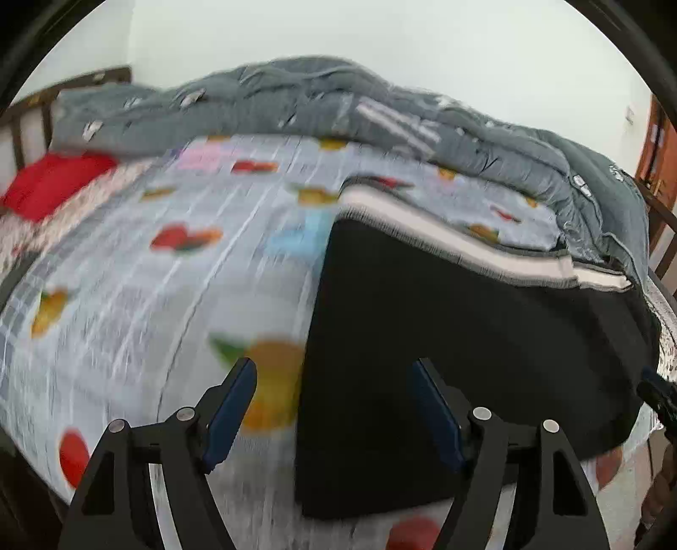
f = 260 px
Estimate how far the point at (197, 238) lies from the point at (214, 130) in the physical scene.
[A] 0.61 metres
[B] 0.41 metres
=> [B] 0.41 metres
Under 0.2 metres from the camera, the point at (158, 142)?
[A] No
[B] Yes
=> [A] No
Is the point at (214, 130) at a shallower depth than the point at (447, 435)?
[A] Yes
[B] No
=> [B] No
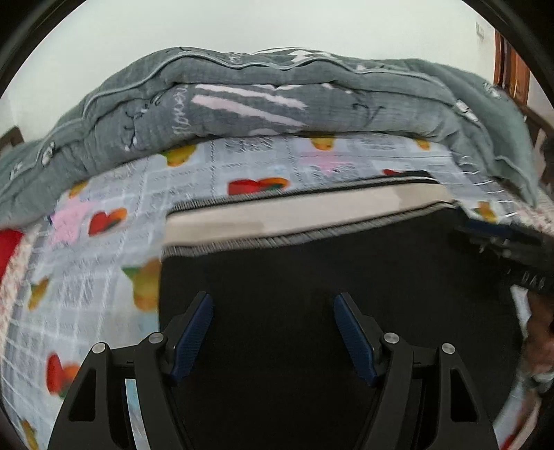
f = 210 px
Estimate how far the point at (312, 75) lies from the point at (122, 104) in the physical scene.
[A] 0.20 metres
[B] 0.12 metres
[C] 0.36 metres
[D] 0.06 metres
=> [C] 0.36 metres
Under 0.2 metres from the camera, the point at (145, 137)?
[A] No
[B] Yes
=> [A] No
Is the point at (122, 104) at a shallower depth than the point at (333, 349)?
[A] Yes
[B] No
=> [B] No
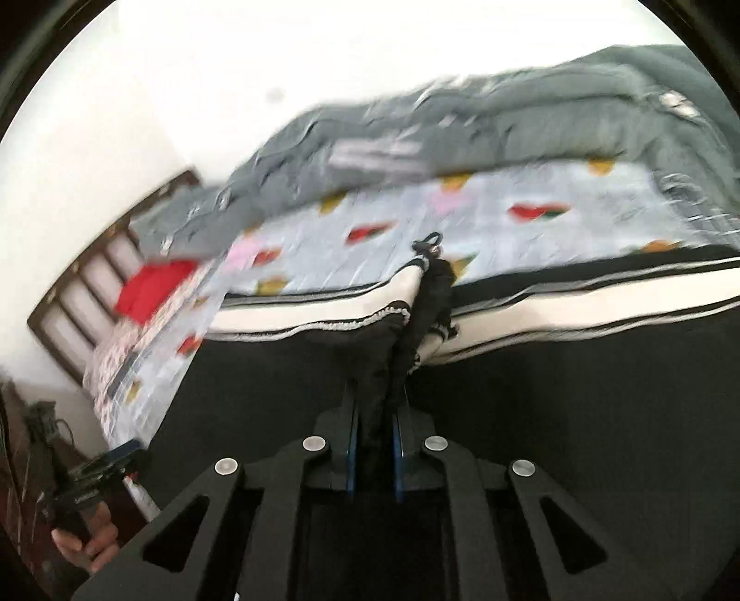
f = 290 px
Estimate how far the point at (316, 401) lies from the point at (460, 130) in the physical scene.
[A] 1.64 metres
[B] 0.82 metres
[C] 0.41 metres
[D] 3.28 metres
=> [C] 0.41 metres
Under 0.17 metres from the camera, the point at (564, 478)?
[A] Yes
[B] No
=> [A] Yes
Is the point at (520, 253) at a shallower depth than the point at (256, 413)?
[A] Yes
[B] No
=> [B] No
